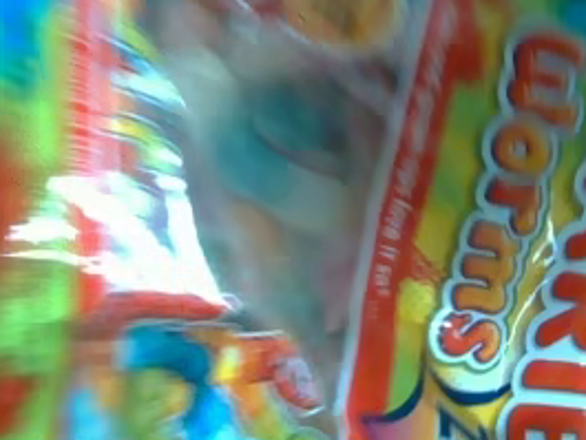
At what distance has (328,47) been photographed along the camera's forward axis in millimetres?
158

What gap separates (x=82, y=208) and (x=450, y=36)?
0.307 ft

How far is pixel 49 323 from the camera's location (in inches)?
7.10

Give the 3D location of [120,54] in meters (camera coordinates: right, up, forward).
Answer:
(-0.039, 0.038, 0.167)

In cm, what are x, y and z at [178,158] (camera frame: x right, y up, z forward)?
(-2.6, 1.4, 16.7)

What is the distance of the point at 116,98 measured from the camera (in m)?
0.17

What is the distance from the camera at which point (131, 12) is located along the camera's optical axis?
16.6 cm

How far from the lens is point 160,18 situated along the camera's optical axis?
0.541ft

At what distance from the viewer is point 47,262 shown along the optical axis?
0.18 meters

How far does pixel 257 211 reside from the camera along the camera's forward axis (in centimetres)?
16.5

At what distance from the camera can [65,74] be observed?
17.1 cm

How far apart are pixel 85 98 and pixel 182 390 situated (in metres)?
0.07

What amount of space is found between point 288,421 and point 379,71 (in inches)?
3.26

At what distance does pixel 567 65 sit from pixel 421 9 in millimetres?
32

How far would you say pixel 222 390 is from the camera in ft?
0.56

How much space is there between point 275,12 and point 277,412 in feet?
0.30

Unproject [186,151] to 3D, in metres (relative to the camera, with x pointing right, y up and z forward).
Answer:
(-0.024, 0.016, 0.167)

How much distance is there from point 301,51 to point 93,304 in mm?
78
